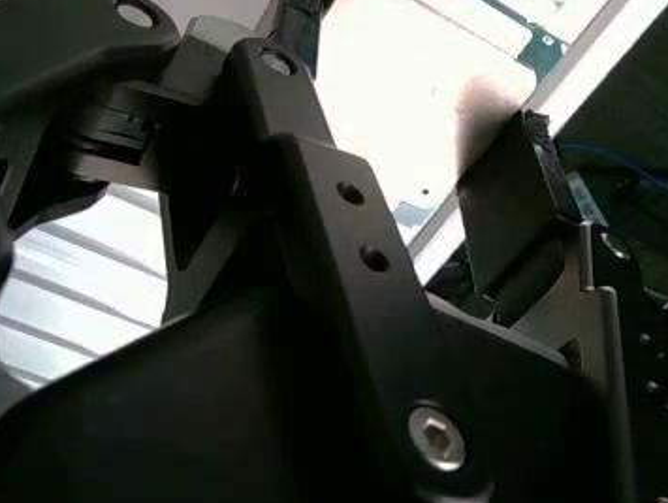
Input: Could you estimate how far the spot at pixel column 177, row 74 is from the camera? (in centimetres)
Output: 11.2cm.
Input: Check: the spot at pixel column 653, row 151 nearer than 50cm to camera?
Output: No.
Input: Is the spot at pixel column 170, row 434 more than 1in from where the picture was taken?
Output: Yes.
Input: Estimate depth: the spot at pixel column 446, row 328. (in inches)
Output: 3.7in.
